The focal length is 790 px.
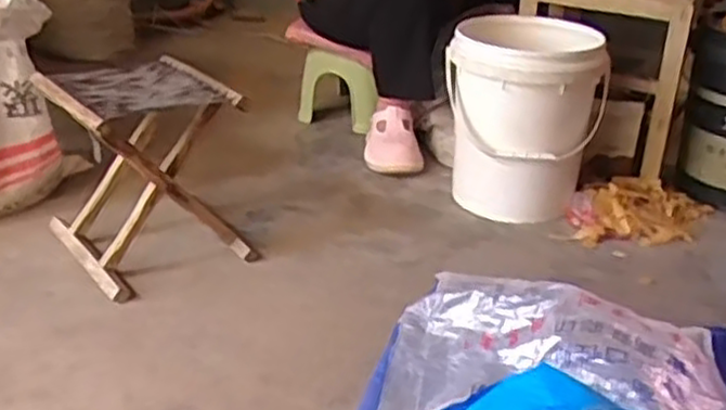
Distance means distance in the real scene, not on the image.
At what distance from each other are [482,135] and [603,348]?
1.982 feet

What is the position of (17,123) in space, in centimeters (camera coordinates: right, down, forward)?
(-62.1, -14.8, 145.3)

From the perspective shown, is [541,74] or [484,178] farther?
[484,178]

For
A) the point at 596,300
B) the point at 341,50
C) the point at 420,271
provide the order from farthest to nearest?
the point at 341,50 > the point at 420,271 > the point at 596,300

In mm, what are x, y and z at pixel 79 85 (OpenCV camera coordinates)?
(-465, -197, 1321)

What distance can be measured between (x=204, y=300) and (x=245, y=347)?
0.388ft

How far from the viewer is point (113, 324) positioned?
1.201 m

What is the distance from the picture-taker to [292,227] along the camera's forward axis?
1508 mm

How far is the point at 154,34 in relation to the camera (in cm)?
266.3

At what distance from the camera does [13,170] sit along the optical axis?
4.848 ft

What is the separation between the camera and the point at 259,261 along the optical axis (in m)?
1.371

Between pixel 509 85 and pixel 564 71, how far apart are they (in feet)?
0.313

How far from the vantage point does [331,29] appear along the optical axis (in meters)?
1.788

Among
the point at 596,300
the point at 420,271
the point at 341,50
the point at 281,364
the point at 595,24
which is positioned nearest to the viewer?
the point at 596,300

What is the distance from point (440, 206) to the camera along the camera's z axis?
1592 mm

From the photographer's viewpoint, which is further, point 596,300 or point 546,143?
point 546,143

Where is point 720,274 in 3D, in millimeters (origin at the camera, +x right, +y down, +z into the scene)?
(635, 124, 1392)

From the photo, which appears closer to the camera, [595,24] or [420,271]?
[420,271]

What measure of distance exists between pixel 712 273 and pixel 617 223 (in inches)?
7.42

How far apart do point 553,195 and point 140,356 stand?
2.696 ft

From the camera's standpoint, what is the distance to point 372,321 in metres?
1.245

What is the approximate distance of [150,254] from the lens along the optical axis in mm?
1400

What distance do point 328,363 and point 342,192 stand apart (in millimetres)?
556
